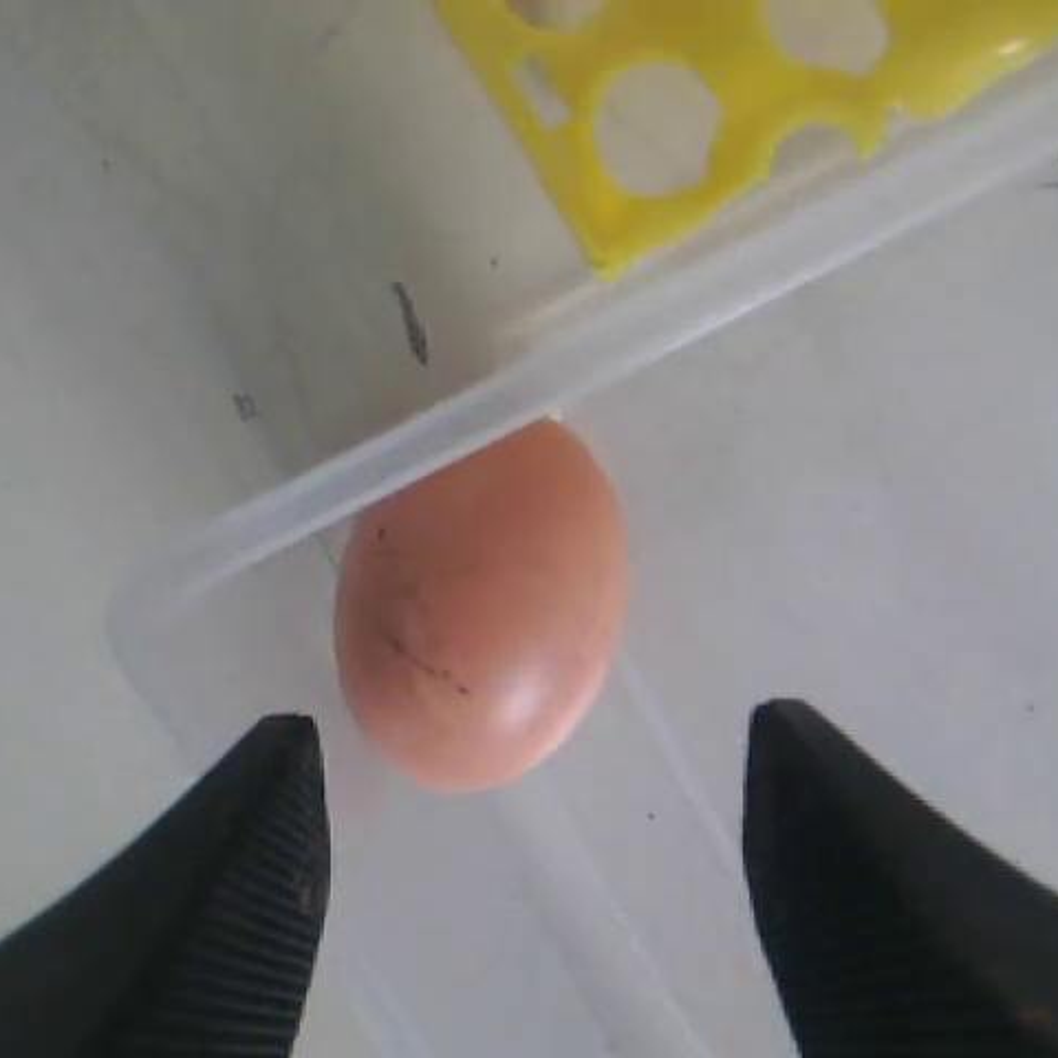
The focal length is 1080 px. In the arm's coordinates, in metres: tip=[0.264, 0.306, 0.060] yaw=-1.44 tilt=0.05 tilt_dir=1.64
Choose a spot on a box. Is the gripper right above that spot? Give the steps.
Box: pixel (411, 452)
Going straight down, the gripper lands at: (537, 678)
Offset right in the picture: about -0.022 m
Offset up in the picture: about 0.015 m
Picture right, in the arm's axes = (cos(yaw), sin(yaw)) = (cos(-1.44), sin(-1.44)) = (0.130, -0.991)
Picture up, in the arm's axes = (-sin(yaw), cos(yaw)) = (0.991, 0.130)
Move = offset right * picture right + offset up * picture up = -0.022 * (0.130, -0.991) + 0.015 * (0.991, 0.130) = (0.012, 0.024) m
Goal = tip + move = (0.264, 0.306) + (0.012, 0.024) = (0.276, 0.330) m
Distance to move = sqrt(0.012^2 + 0.024^2) = 0.027 m
Lined up (within 0.02 m)? 0.027 >= 0.02, so no
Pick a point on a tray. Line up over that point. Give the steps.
Tray: pixel (591, 199)
Going straight down, the gripper lands at: (537, 678)
Offset right in the picture: about 0.006 m
Offset up in the picture: about 0.060 m
Picture right, in the arm's axes = (cos(yaw), sin(yaw)) = (cos(-1.44), sin(-1.44)) = (0.130, -0.991)
Picture up, in the arm's axes = (-sin(yaw), cos(yaw)) = (0.991, 0.130)
Move = offset right * picture right + offset up * picture up = 0.006 * (0.130, -0.991) + 0.060 * (0.991, 0.130) = (0.060, 0.002) m
Goal = tip + move = (0.264, 0.306) + (0.060, 0.002) = (0.324, 0.308) m
Distance to move = sqrt(0.060^2 + 0.002^2) = 0.060 m
Lined up before the move (within 0.02 m)? 0.060 >= 0.02, so no
